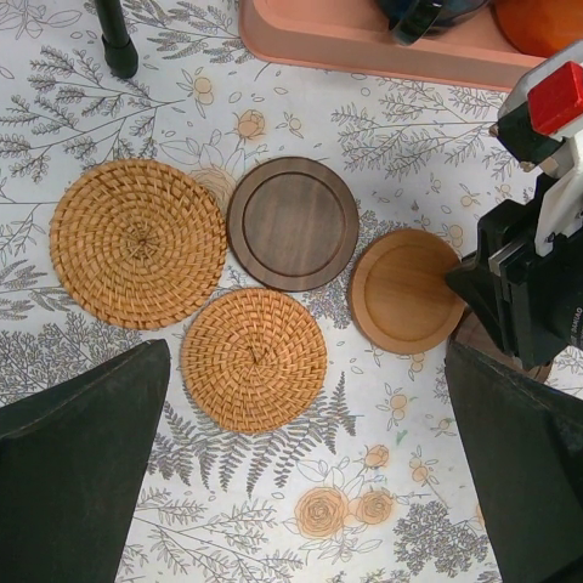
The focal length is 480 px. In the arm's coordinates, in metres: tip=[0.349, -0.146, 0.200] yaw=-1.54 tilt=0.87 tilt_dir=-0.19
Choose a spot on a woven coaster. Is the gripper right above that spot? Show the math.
Woven coaster: pixel (136, 233)
Spot straight below the gripper: (246, 312)
Gap right in the image: about -0.068 m
Gap up in the image: about 0.050 m
Image right, in the arm's axes = (cos(yaw), sin(yaw)) = (cos(-1.54), sin(-1.54)) = (0.031, -1.000)
Image up, in the arm's axes = (-sin(yaw), cos(yaw)) = (1.000, 0.031)
Move = gap right * image right + gap up * image up = -0.068 * (0.031, -1.000) + 0.050 * (1.000, 0.031) = (0.048, 0.070) m
New position = tip + move = (0.349, -0.146) + (0.048, 0.070) = (0.397, -0.076) m
Length of the move = sqrt(0.048^2 + 0.070^2) = 0.085 m
Lined up (within 0.02 m)? 0.085 >= 0.02, so no
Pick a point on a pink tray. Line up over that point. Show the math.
Pink tray: pixel (341, 35)
Spot straight below the gripper: (246, 312)
Gap right in the image: about 0.053 m
Gap up in the image: about 0.168 m
Image right, in the arm's axes = (cos(yaw), sin(yaw)) = (cos(-1.54), sin(-1.54)) = (0.031, -1.000)
Image up, in the arm's axes = (-sin(yaw), cos(yaw)) = (1.000, 0.031)
Move = gap right * image right + gap up * image up = 0.053 * (0.031, -1.000) + 0.168 * (1.000, 0.031) = (0.170, -0.048) m
New position = tip + move = (0.349, -0.146) + (0.170, -0.048) = (0.519, -0.194) m
Length of the move = sqrt(0.170^2 + (-0.048)^2) = 0.177 m
Lined up already (within 0.02 m)? 0.177 >= 0.02, so no
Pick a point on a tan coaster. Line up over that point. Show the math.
Tan coaster: pixel (407, 310)
Spot straight below the gripper: (246, 312)
Gap right in the image: about 0.115 m
Gap up in the image: about -0.001 m
Image right, in the arm's axes = (cos(yaw), sin(yaw)) = (cos(-1.54), sin(-1.54)) = (0.031, -1.000)
Image up, in the arm's axes = (-sin(yaw), cos(yaw)) = (1.000, 0.031)
Move = gap right * image right + gap up * image up = 0.115 * (0.031, -1.000) + (-0.001) * (1.000, 0.031) = (0.003, -0.115) m
New position = tip + move = (0.349, -0.146) + (0.003, -0.115) = (0.352, -0.261) m
Length of the move = sqrt(0.003^2 + (-0.115)^2) = 0.115 m
Lined up already (within 0.02 m)? 0.115 >= 0.02, so no
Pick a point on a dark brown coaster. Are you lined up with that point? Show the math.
Dark brown coaster: pixel (293, 221)
Spot straight below the gripper: (246, 312)
Gap right in the image: about 0.031 m
Gap up in the image: about 0.060 m
Image right, in the arm's axes = (cos(yaw), sin(yaw)) = (cos(-1.54), sin(-1.54)) = (0.031, -1.000)
Image up, in the arm's axes = (-sin(yaw), cos(yaw)) = (1.000, 0.031)
Move = gap right * image right + gap up * image up = 0.031 * (0.031, -1.000) + 0.060 * (1.000, 0.031) = (0.061, -0.029) m
New position = tip + move = (0.349, -0.146) + (0.061, -0.029) = (0.410, -0.175) m
Length of the move = sqrt(0.061^2 + (-0.029)^2) = 0.068 m
Lined up (within 0.02 m)? 0.068 >= 0.02, so no
